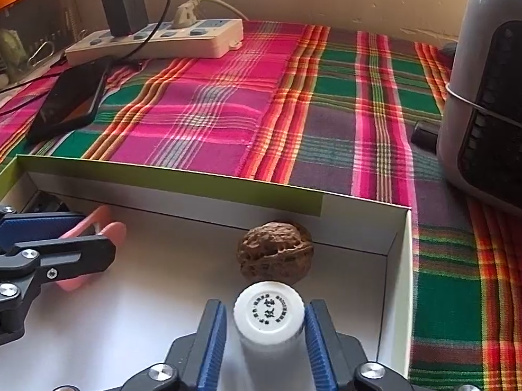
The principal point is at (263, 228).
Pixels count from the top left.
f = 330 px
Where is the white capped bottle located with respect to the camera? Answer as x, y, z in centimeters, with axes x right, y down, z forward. (0.2, 3.1, 11.5)
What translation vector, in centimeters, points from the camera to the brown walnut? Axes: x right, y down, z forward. (0.5, 0.9, 12.7)
